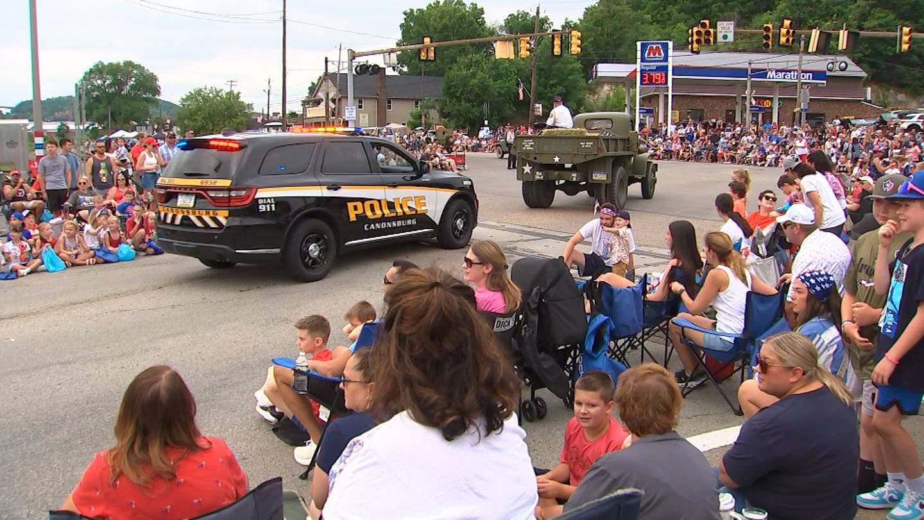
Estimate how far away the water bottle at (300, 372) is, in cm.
417.6
